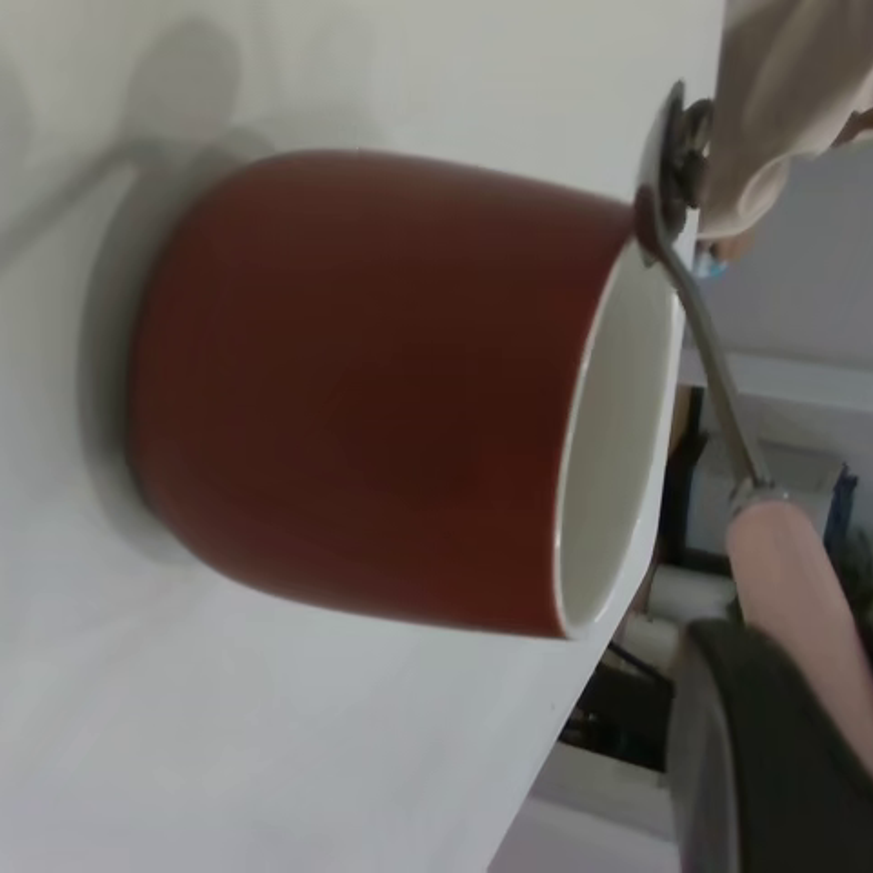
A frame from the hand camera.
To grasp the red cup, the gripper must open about 11.5 centimeters.
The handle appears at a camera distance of 11.8 centimeters.
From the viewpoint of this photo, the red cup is 18.5 centimeters away.
